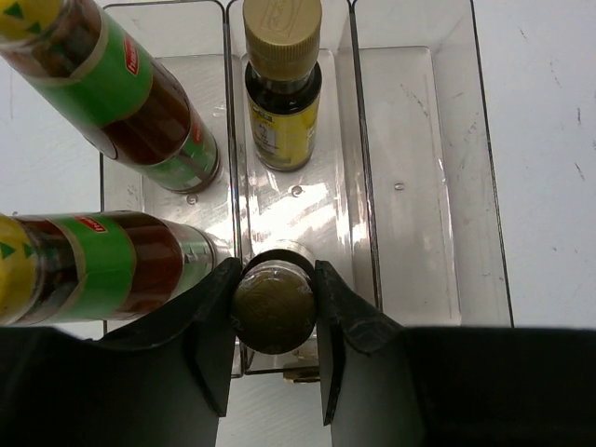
measured distance the slim bottle near (x=272, y=318) to the surface at (x=457, y=194): 8.4 inches
the slim bottle near (x=272, y=318) camera range: 4.4 inches
the surface at (x=368, y=169) distance from the surface at (x=421, y=61): 5.2 inches
depth reading for the surface at (x=159, y=116): 6.3 inches
distance camera to the surface at (x=368, y=169): 8.6 inches
range to the surface at (x=162, y=179): 8.6 inches
the surface at (x=200, y=195) to the surface at (x=162, y=179) straight line: 2.2 inches
Euclidean the surface at (x=510, y=324)–the surface at (x=159, y=116): 8.8 inches
